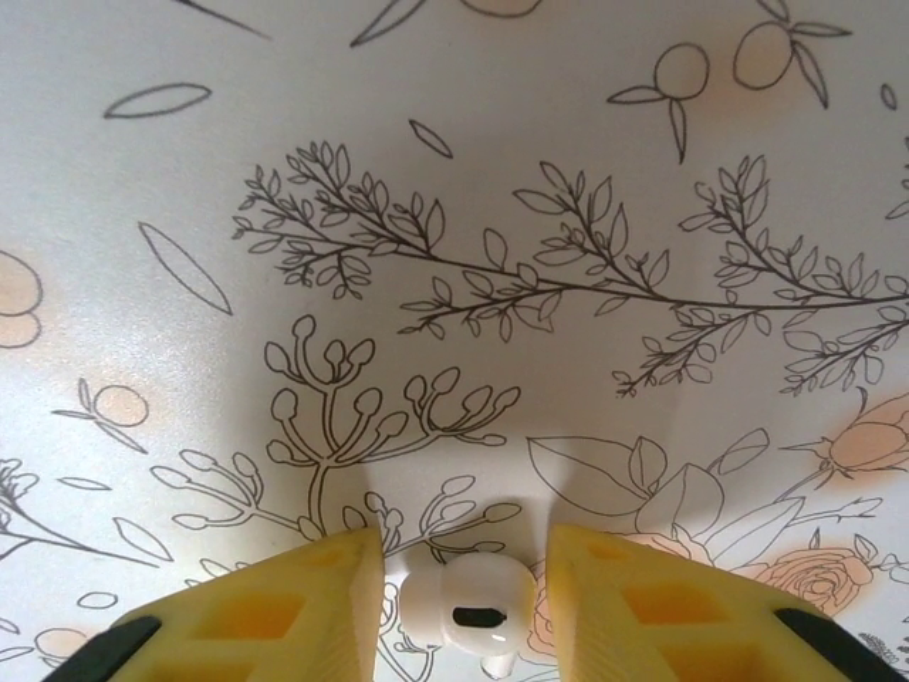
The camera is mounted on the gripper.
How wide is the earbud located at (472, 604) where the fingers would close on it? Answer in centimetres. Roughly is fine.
2 cm
